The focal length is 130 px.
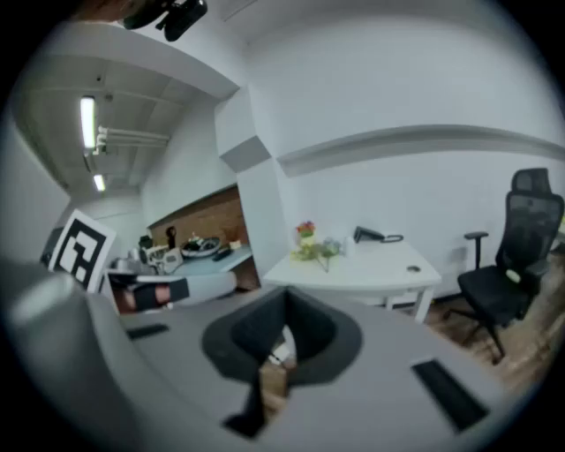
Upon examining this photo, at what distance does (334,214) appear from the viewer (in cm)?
101.1

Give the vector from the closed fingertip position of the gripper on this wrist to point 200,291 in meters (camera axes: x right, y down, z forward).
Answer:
(-0.077, 0.018, 0.004)

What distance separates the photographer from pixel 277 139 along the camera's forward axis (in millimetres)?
938

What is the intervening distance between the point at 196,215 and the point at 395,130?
2.603 m

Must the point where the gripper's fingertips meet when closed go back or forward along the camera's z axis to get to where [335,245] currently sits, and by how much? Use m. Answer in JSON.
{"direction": "forward", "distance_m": 0.652}

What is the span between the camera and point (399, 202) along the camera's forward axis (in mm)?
777

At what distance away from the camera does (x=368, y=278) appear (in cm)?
47.2

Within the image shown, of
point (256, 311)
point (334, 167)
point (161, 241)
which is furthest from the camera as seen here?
point (161, 241)

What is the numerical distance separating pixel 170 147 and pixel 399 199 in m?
3.449

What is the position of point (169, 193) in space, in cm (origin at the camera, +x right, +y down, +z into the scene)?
(-223.1, -53.0, 208.4)

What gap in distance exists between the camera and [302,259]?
771 millimetres

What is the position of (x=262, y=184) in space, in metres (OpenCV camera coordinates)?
(-0.177, -0.297, 1.035)

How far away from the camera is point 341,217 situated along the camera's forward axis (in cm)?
99.0

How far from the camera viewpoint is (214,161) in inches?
53.13

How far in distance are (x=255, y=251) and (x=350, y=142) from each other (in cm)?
121.0

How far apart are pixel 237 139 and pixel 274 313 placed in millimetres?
1097

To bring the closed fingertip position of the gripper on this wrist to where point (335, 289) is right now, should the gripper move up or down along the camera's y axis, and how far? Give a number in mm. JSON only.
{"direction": "down", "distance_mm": 228}

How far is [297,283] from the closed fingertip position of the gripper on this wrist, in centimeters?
51.6

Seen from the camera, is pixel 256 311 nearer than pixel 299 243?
Yes

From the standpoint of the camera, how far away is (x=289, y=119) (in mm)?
870

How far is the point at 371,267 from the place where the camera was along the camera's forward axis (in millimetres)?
537

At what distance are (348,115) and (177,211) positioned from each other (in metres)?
2.917

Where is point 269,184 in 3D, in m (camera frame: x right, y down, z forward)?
(-0.116, -0.287, 1.004)

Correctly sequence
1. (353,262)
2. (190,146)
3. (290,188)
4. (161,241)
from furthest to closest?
(161,241), (190,146), (290,188), (353,262)

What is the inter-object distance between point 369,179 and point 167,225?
4.087m

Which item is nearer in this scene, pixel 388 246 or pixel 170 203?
pixel 388 246

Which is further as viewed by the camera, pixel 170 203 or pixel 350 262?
pixel 170 203
